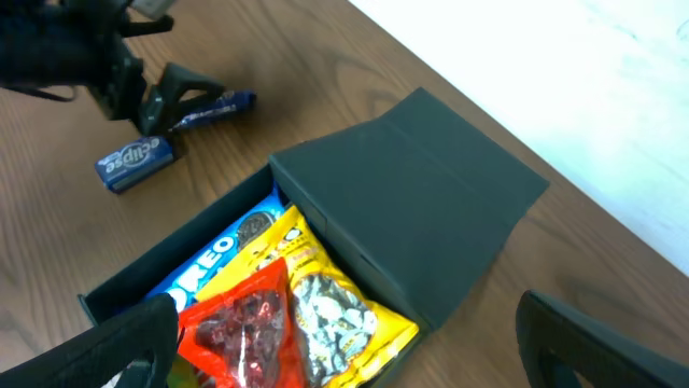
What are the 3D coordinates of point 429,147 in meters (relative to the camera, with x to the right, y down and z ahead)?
(0.105, -0.054, 0.420)

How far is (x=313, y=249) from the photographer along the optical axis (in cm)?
30.4

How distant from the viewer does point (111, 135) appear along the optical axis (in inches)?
16.48

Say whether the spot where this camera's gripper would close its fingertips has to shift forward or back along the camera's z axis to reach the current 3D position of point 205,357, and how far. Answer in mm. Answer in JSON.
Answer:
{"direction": "forward", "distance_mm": 143}

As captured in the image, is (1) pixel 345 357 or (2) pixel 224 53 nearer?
(1) pixel 345 357

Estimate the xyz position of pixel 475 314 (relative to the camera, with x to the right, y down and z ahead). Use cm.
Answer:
(13.0, 11.8, 33.7)

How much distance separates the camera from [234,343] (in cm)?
24.7

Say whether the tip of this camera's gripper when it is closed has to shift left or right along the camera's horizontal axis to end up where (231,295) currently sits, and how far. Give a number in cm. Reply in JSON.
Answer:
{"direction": "left", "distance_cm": 8.5}

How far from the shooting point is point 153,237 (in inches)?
14.28

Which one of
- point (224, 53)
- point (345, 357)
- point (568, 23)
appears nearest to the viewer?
point (345, 357)

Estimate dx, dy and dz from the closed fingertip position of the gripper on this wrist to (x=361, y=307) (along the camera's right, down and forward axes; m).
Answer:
(0.016, 0.057, 0.184)

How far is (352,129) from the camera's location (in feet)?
1.292

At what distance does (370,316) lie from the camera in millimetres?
275

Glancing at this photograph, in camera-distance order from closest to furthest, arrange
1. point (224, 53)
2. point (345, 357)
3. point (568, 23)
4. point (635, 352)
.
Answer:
point (635, 352) → point (345, 357) → point (568, 23) → point (224, 53)

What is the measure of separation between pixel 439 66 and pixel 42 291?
54.6cm

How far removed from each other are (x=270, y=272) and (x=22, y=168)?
33.9cm

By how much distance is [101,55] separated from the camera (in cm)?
26.3

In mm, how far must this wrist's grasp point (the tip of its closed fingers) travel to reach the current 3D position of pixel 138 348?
49

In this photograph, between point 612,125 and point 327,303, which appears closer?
point 327,303

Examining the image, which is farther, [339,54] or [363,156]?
[339,54]

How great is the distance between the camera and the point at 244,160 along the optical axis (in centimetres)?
40.8

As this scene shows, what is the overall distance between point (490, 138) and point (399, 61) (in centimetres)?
16.5

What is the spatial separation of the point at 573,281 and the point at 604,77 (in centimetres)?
21.2

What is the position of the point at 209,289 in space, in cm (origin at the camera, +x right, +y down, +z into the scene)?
(-11.0, 8.1, 28.9)

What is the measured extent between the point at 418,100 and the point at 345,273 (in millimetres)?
253

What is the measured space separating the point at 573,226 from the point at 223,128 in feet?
1.375

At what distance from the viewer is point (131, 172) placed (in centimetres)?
37.4
